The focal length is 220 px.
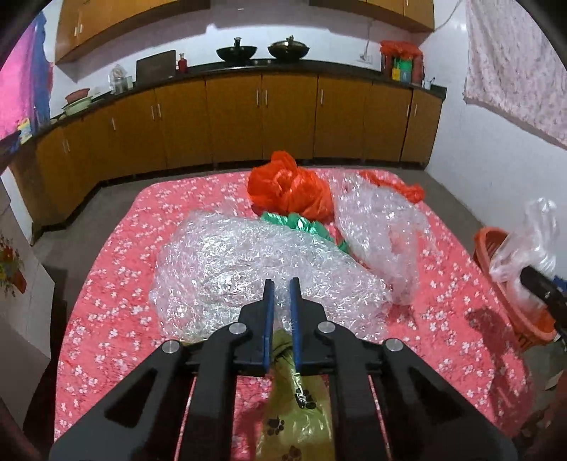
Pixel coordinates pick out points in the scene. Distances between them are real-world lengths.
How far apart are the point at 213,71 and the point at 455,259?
5.110ft

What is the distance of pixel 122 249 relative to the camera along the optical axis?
0.248 meters

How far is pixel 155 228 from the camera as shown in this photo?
0.283 metres

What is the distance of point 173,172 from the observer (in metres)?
1.566

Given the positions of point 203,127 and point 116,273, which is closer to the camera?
point 116,273

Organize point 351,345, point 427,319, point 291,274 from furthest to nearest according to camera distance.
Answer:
point 427,319 > point 291,274 > point 351,345

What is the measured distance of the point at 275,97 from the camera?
1.274 metres

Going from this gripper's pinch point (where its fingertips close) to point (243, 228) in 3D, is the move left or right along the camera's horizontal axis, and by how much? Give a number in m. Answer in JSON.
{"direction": "left", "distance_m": 0.029}

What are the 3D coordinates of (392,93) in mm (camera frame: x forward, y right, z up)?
(1259, 833, 1042)

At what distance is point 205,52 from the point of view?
1.342 meters

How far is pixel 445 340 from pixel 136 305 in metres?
0.324

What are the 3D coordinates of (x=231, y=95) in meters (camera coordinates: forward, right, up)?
(1.230, -0.342, 0.904)

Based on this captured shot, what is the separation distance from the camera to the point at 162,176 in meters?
1.545

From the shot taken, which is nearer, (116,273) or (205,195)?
(116,273)

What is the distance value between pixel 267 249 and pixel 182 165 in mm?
1637

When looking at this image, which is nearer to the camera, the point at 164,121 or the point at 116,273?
the point at 116,273

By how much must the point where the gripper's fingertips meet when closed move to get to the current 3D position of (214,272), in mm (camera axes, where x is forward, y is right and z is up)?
(4, -44, 8)

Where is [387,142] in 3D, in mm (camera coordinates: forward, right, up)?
(1534, 854, 722)

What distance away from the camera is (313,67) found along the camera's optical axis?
1.155m

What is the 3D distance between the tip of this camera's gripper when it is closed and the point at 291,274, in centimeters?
1.0

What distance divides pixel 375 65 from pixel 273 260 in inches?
91.17

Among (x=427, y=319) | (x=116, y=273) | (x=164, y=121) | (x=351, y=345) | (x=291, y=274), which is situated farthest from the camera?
(x=164, y=121)

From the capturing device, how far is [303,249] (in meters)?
0.151

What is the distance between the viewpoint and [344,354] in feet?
0.200

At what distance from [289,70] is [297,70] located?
5.2 centimetres

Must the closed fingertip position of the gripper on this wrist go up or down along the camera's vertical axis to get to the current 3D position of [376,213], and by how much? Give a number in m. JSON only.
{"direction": "up", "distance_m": 0.052}

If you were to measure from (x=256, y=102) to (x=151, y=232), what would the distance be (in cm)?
132.8
